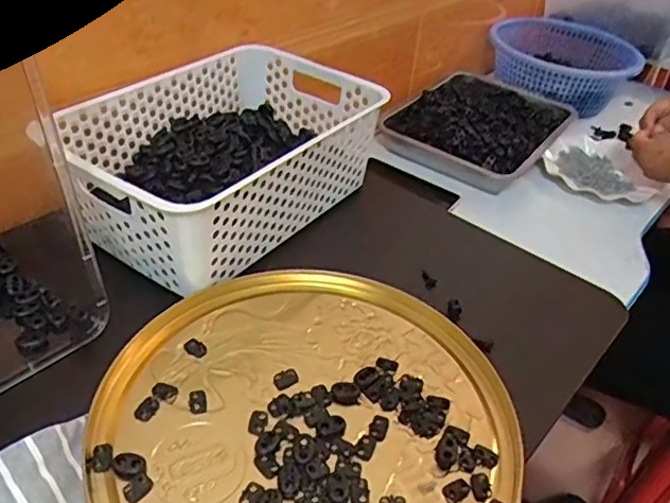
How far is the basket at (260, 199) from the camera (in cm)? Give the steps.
Edges: (80, 210), (390, 97)
Real span ≈ 33.4 cm
Apparent span = √((390 − 80)² + (210 − 97)²) = 330 px
Focal length ≈ 620 px
Depth = focal length × real span / apparent span = 620 × 33.4 / 330 = 62.8 cm
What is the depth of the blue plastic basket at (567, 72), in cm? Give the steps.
Edges: (490, 28), (621, 87)
Real span ≈ 27.9 cm
Apparent span = √((621 − 490)² + (87 − 28)²) = 144 px
Depth = focal length × real span / apparent span = 620 × 27.9 / 144 = 120.1 cm
